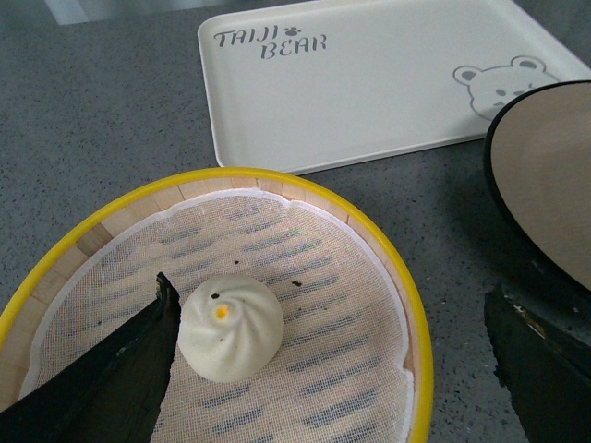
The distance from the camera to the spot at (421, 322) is 7.2 in.
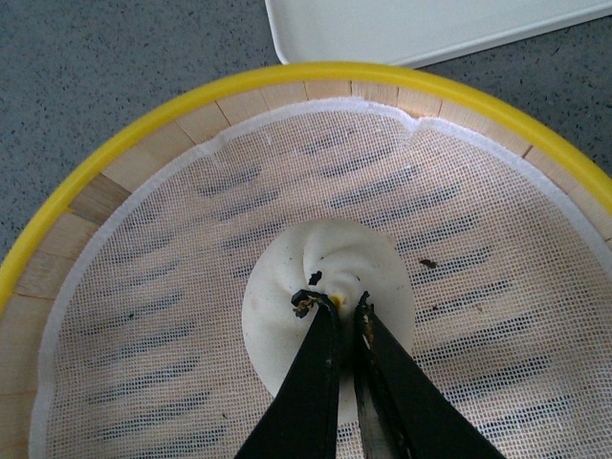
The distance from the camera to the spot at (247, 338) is 4.0 in.
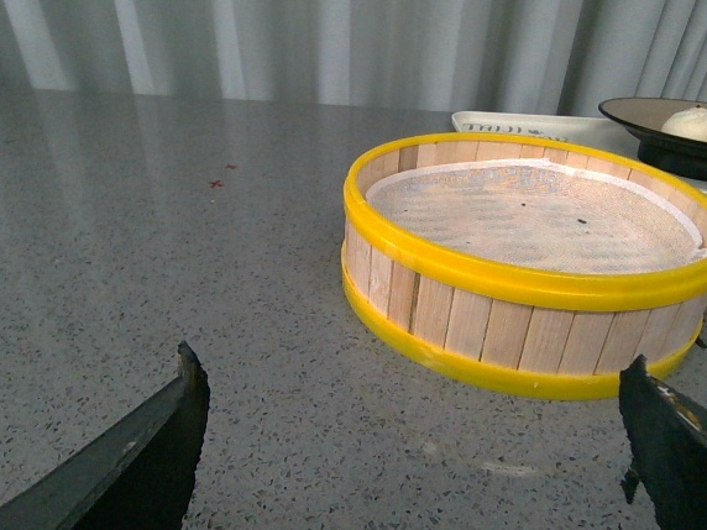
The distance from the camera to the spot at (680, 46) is 26.4 in.
